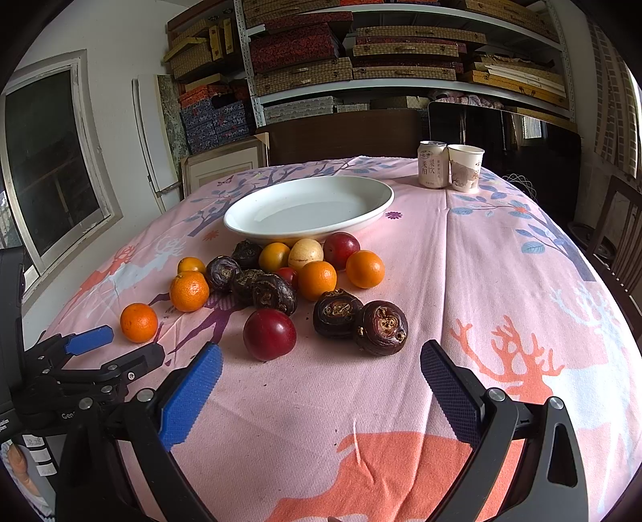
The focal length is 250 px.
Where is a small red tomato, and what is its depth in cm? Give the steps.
Location: (268, 330)
Opposite edges: (258, 309), (278, 356)
Size in pixels = √((278 - 258)² + (356 - 309)²) = 51 px
Real size ≈ 3.8 cm
Depth = focal length × real size / size in pixels = 250 × 3.8 / 51 = 18.6 cm
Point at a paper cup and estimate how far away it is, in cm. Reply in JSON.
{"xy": [464, 156], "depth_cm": 35.2}
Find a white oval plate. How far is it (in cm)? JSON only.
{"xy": [311, 207], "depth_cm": 40.2}
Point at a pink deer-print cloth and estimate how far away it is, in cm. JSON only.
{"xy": [315, 434], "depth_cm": 12.9}
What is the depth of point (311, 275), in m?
0.22
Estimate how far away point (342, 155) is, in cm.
118.4
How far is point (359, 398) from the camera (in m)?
0.15
